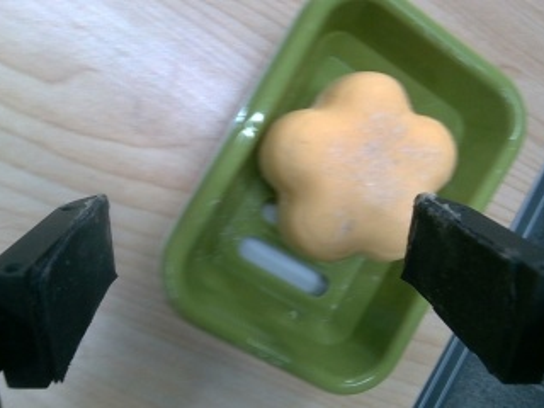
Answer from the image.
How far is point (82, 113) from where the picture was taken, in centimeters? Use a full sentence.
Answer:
Point (82, 113) appears at a camera distance of 14.0 cm.
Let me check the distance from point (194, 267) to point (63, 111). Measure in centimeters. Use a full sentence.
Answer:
The segment joining point (194, 267) and point (63, 111) has a length of 8.0 cm.
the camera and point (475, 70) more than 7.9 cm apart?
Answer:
Yes
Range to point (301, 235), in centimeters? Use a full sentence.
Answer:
Measured from the camera, point (301, 235) is 12.3 cm away.
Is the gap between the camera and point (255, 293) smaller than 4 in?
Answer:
No
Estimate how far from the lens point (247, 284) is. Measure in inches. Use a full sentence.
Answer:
Along the camera's viewing axis, point (247, 284) is 6.1 in out.
